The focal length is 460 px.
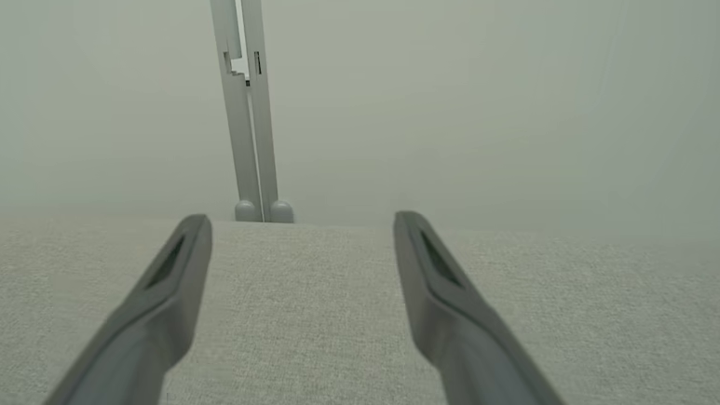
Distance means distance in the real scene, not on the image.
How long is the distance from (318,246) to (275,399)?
0.19 metres

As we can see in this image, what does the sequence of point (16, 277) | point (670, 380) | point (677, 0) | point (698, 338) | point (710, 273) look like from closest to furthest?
point (670, 380) < point (698, 338) < point (16, 277) < point (710, 273) < point (677, 0)

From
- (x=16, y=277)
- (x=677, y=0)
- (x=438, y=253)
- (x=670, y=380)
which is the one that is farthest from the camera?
(x=677, y=0)

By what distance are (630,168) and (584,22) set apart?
24.2 centimetres

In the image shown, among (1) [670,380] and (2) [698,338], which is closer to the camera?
(1) [670,380]

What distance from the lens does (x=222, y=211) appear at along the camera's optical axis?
2.754 ft

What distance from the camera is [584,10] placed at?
67.8cm

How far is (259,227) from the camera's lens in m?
0.48

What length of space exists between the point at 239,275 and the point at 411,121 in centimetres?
45.5

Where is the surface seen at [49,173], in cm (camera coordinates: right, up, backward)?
(-61.1, 5.6, -81.7)

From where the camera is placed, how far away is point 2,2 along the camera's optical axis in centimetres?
67.9

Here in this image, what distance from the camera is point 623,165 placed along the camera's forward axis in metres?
0.77

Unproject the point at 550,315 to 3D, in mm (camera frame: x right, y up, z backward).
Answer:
(133, -80, -351)

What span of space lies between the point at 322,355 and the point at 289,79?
53.3 cm

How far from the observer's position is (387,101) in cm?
74.0

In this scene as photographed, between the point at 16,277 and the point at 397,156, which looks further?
the point at 397,156

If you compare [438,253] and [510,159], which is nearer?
[438,253]

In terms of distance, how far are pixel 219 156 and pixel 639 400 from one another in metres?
0.68

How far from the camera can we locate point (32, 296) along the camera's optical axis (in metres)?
0.34

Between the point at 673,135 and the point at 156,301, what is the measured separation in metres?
0.85

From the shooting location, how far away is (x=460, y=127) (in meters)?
0.76

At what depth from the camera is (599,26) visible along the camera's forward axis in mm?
686

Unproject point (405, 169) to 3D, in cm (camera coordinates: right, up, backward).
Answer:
(7.4, 5.5, -78.9)
